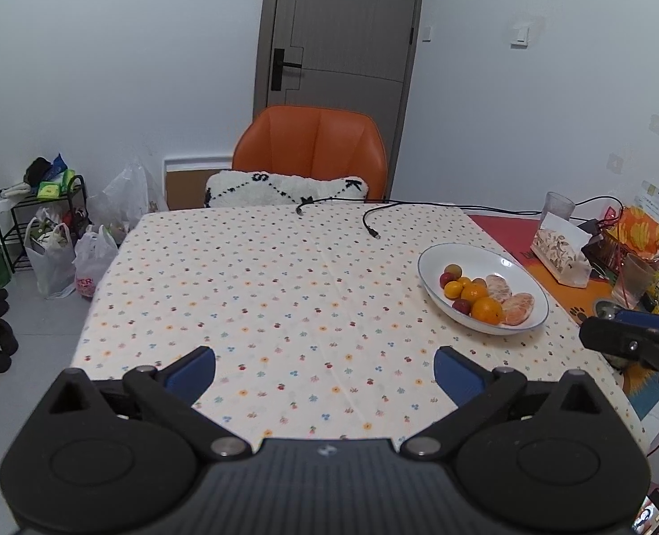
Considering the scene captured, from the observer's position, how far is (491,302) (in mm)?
389

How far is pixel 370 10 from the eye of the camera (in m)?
1.437

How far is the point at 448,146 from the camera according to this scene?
150.4 cm

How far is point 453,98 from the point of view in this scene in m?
1.402

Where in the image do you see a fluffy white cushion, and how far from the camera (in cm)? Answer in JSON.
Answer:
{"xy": [284, 189], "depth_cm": 94.9}

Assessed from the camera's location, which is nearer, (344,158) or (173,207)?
(344,158)

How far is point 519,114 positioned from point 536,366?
1098mm

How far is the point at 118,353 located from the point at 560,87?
1362 mm

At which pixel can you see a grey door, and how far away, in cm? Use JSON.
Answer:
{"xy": [342, 39], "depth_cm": 151.2}

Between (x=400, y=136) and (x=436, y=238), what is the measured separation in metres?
1.525

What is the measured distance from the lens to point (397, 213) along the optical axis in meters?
0.708

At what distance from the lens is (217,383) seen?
300 millimetres

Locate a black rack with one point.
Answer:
(39, 213)

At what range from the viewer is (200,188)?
166.2cm

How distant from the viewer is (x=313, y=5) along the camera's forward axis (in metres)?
1.358

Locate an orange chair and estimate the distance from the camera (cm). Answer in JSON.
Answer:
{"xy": [311, 150], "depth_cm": 103.6}

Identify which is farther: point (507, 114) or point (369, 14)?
point (369, 14)

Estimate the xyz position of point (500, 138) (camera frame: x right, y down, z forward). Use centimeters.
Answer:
(70.3, -53.3, 116.5)

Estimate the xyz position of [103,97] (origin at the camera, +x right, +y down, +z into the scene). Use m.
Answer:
(-1.203, -0.917, 1.301)

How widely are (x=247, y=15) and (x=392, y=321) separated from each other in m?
1.720

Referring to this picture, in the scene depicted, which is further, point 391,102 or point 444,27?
point 391,102
